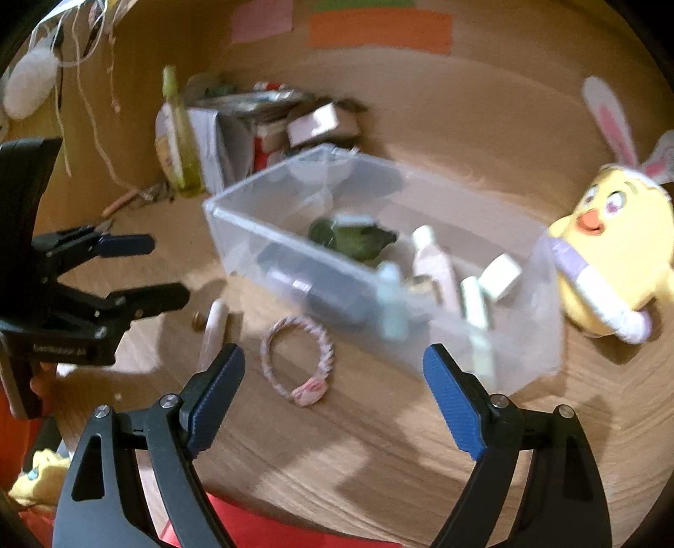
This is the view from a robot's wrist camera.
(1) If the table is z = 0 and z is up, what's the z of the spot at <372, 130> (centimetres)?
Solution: 8.4 cm.
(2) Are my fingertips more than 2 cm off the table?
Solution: Yes.
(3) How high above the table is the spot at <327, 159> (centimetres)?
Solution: 6.5 cm.
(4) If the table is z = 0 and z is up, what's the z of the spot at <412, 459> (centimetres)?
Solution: 0.0 cm.
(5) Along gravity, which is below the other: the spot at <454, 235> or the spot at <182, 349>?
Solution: The spot at <182, 349>.
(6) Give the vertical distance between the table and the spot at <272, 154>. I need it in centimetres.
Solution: 5.5 cm.
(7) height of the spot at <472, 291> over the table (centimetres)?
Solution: 1.8 cm.
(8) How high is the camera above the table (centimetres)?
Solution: 16.7 cm.
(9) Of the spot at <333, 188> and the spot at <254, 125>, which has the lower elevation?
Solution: The spot at <333, 188>.
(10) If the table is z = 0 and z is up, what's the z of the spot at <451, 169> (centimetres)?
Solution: 5.6 cm.
